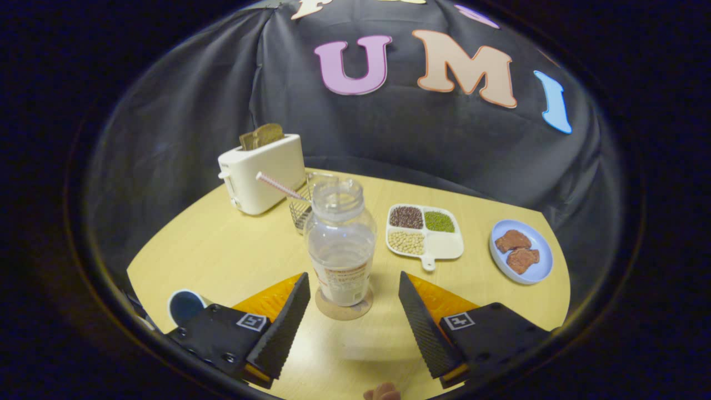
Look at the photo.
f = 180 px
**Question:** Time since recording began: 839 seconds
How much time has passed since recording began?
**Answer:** 839 seconds have passed since recording began.

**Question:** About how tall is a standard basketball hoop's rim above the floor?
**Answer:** A standard basketball rim is 10 feet, or about 3.05 metres, above the floor.

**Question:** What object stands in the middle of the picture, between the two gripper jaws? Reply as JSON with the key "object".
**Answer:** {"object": "clear jar"}

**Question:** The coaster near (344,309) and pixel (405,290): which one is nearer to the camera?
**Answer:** Pixel (405,290)

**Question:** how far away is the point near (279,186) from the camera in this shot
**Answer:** 0.267 m

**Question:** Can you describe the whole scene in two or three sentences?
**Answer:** A two-jawed gripper reaches over a light wooden table toward a clear jar standing on a round coaster. Around the jar are a white toaster with bread in it, a divided dish of beans, and a bluish plate holding brown pieces of food. Behind the table hangs a dark cloth with large colourful letters on it.

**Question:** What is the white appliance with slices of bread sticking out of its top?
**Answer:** A toaster

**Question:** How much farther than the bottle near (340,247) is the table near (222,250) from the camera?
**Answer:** 0.180 m

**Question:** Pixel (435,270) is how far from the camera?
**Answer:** 0.271 m

